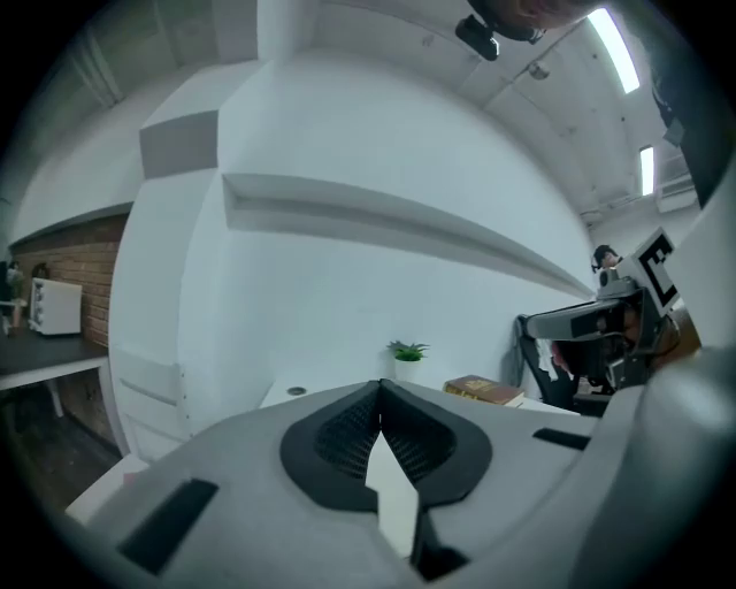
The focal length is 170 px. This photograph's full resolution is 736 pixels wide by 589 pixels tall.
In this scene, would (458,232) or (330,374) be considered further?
(458,232)

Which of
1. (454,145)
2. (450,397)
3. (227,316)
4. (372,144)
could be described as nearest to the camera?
(450,397)

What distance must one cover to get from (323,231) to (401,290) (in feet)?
1.37

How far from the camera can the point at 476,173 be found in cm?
78.9

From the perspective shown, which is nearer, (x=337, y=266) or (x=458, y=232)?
(x=337, y=266)

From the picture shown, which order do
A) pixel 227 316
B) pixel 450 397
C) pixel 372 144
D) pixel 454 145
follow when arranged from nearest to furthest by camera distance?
pixel 450 397 → pixel 227 316 → pixel 372 144 → pixel 454 145

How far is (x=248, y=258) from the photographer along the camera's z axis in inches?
22.87

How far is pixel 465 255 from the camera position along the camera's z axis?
0.90 meters

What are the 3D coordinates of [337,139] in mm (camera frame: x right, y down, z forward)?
(-141, -626, 557)

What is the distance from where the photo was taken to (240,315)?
0.56 meters

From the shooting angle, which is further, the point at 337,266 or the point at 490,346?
the point at 490,346

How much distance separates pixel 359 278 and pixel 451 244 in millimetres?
549

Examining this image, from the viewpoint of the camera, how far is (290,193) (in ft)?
1.97

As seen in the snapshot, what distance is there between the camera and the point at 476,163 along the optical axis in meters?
0.81

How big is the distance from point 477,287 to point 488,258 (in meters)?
0.23

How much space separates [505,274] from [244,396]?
157.6cm

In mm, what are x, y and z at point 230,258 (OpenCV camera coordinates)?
(-550, -141, 557)

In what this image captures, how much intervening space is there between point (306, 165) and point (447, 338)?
0.97 meters

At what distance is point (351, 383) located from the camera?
657 millimetres

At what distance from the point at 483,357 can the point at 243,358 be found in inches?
47.31

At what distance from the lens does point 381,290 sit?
732 mm

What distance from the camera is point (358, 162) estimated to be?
57.4cm

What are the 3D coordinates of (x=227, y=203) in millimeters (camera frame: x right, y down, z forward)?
(-560, -353, 508)
